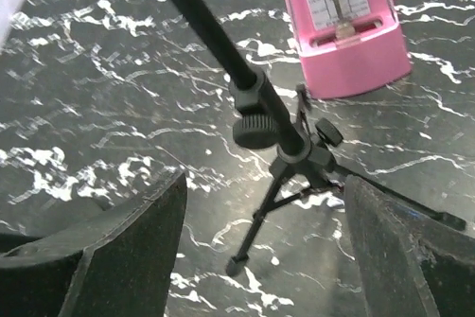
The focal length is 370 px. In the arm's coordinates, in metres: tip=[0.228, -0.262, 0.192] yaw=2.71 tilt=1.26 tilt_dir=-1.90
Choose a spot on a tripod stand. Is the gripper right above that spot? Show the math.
Tripod stand: pixel (264, 125)
Where the gripper would land: (333, 234)
Gap right in the image ≈ -0.005 m
Gap up in the image ≈ 0.032 m
Image right, in the arm's axes = (cos(yaw), sin(yaw)) = (cos(2.71), sin(2.71)) = (-0.908, 0.418)
Image up, in the arm's axes = (-sin(yaw), cos(yaw)) = (-0.418, -0.908)
Move = gap right × image right + gap up × image up = -0.005 × (-0.908, 0.418) + 0.032 × (-0.418, -0.908) = (-0.009, -0.031) m
Goal = tip + move = (0.228, -0.262) + (-0.009, -0.031) = (0.219, -0.293) m
Length of the move = √((-0.009)² + (-0.031)²) = 0.032 m
Lined up (within 0.02 m)? 0.032 ≥ 0.02, so no
